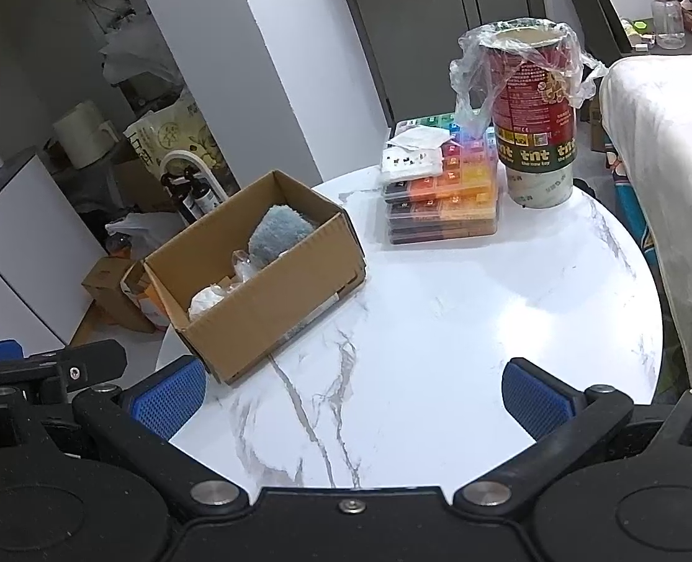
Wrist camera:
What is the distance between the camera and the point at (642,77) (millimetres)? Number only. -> 1058
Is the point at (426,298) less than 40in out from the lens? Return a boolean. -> True
